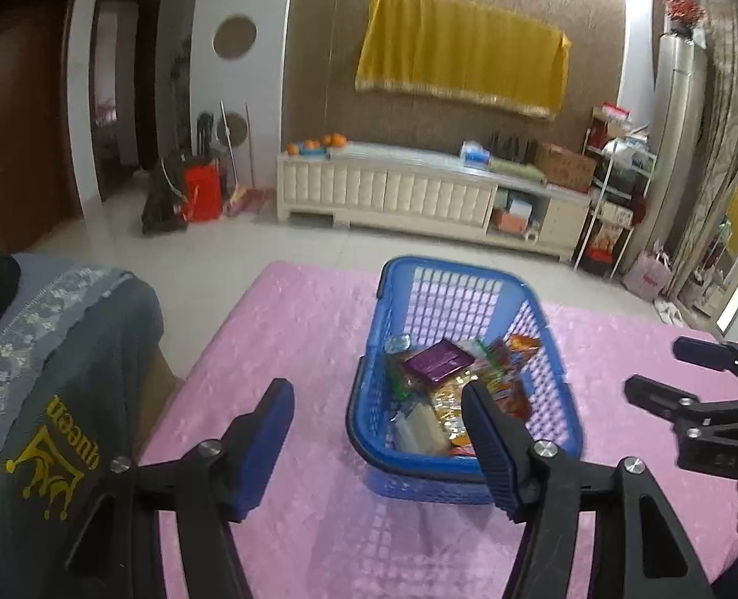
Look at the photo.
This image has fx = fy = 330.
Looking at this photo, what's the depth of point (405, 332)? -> 0.41 meters
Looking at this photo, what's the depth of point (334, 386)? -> 0.36 meters
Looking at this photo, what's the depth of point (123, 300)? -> 0.47 meters
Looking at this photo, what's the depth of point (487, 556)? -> 0.20 meters
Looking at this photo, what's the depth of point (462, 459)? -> 0.17 meters
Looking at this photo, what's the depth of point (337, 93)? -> 1.51 meters
